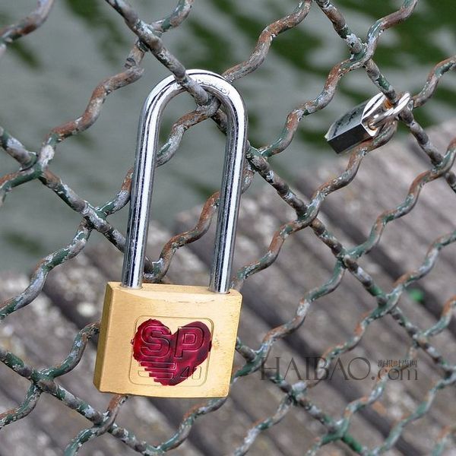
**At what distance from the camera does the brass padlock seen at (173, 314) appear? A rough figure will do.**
379mm

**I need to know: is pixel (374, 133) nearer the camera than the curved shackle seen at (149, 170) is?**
No

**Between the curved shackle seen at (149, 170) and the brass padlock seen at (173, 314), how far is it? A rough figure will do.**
43mm

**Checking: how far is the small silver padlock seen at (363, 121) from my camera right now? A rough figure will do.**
439mm

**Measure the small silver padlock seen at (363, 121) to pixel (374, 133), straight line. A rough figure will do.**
10mm

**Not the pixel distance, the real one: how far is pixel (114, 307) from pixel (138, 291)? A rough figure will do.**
8mm

